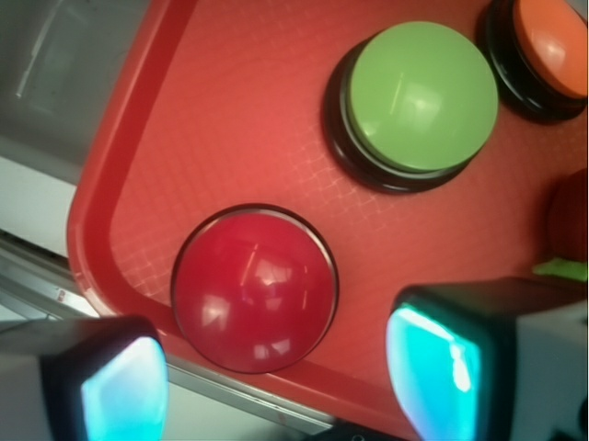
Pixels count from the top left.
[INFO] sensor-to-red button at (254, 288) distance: 13 cm
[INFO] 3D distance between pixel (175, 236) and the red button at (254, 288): 6 cm
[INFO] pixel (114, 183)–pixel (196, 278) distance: 8 cm
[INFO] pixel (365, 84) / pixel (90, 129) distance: 15 cm
